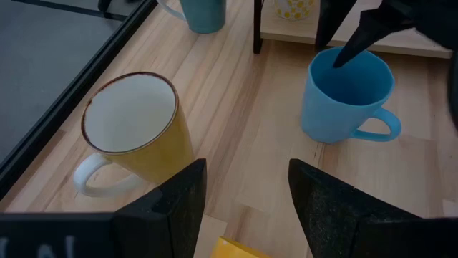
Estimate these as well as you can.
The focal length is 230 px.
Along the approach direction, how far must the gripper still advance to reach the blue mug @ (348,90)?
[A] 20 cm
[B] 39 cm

[A] 20 cm

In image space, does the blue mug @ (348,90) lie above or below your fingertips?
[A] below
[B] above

[B] above

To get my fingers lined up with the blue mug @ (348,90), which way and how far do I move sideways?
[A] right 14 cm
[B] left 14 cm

[A] right 14 cm

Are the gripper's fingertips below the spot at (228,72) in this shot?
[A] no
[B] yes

[B] yes

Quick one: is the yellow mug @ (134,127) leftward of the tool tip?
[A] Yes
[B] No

[A] Yes

